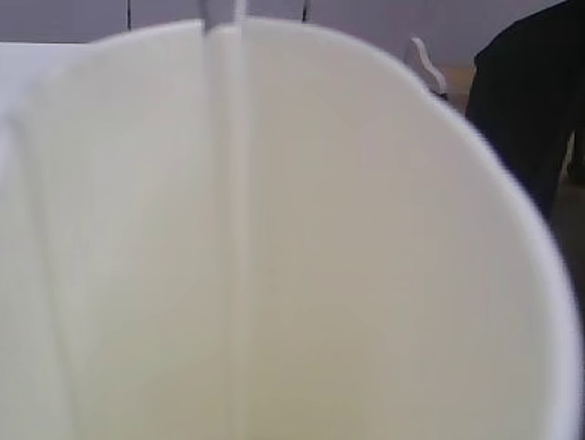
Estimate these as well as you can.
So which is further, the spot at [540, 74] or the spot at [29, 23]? the spot at [29, 23]
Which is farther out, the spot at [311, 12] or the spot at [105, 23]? the spot at [311, 12]
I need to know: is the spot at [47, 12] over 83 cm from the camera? yes
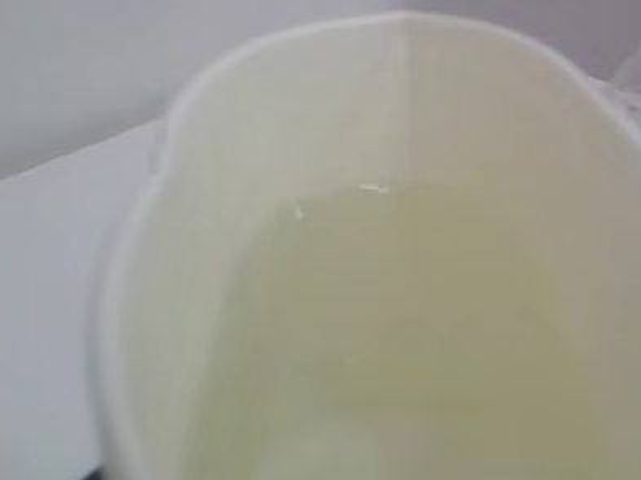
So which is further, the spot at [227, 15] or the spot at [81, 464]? the spot at [227, 15]
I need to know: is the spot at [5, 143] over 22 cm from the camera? yes
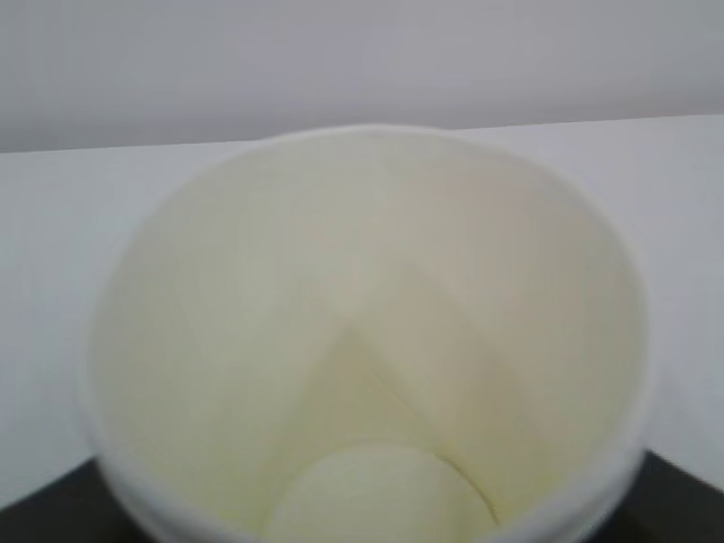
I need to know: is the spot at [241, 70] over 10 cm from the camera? yes
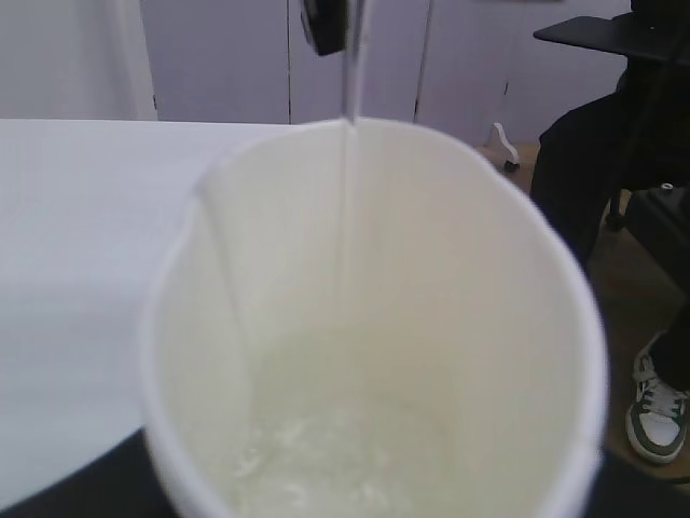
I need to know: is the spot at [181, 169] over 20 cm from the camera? yes
